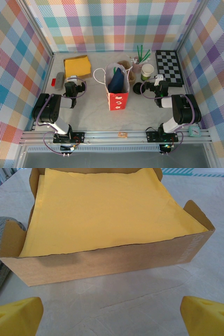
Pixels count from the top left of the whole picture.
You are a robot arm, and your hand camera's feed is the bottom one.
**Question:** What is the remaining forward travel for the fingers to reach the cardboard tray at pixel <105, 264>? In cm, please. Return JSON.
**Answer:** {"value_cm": 5.4}

